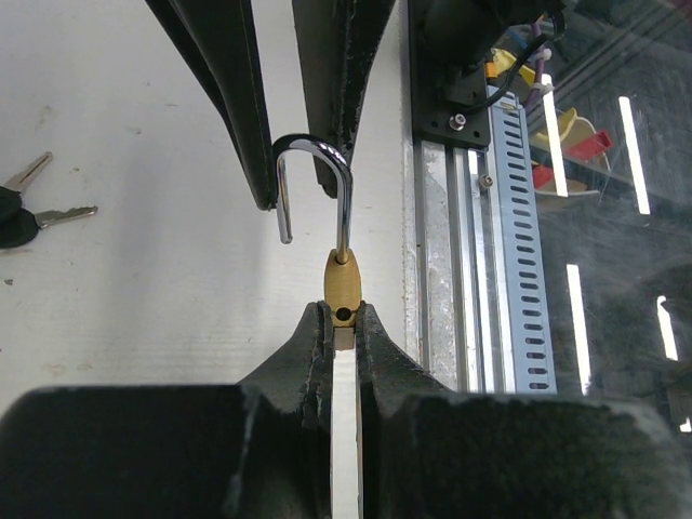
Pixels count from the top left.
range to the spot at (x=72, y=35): 26.8 cm
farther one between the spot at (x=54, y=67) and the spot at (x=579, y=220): The spot at (x=579, y=220)
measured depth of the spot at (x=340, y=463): 25.3 cm
